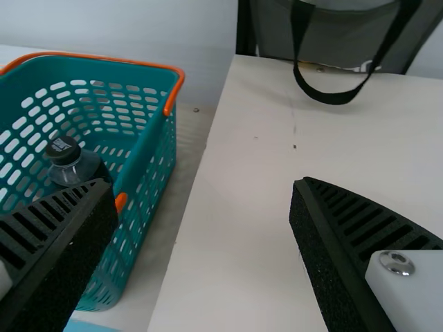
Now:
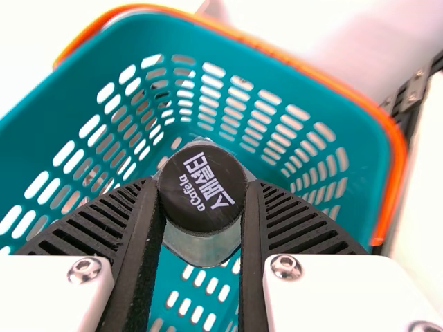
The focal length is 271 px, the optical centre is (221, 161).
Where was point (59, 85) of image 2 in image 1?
out of view
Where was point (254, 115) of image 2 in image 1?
[133, 106]
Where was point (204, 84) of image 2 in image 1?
[96, 96]
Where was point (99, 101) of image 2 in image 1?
[23, 107]
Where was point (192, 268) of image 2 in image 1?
hidden
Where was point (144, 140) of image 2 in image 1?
hidden
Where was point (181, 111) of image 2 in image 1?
[92, 123]
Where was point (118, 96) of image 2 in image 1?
[37, 107]
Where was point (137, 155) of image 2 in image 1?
hidden
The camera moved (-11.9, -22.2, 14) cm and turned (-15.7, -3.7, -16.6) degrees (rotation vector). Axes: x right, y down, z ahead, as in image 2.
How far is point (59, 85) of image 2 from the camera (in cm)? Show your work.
In image 1: out of view, so can't triangulate
Estimated depth ~ 20.5 cm
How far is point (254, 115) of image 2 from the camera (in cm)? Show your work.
In image 1: (133, 106)
Lens distortion: small
Corrected for the turn = (133, 106) rotated by (15.7, 3.7, 16.6) degrees = (176, 1)
Parallax in y = 1 - 115 = -114 px
Pixels from centre = 1 - 161 = -160 px
Depth = (focal length * move down - pixels from centre * move ahead) / parallax = (271 * (-22.2) - (-160) * 14) / (-114) = (-6016.2 - (-2240)) / (-114) = -3776.2 / (-114) = 33.1 cm
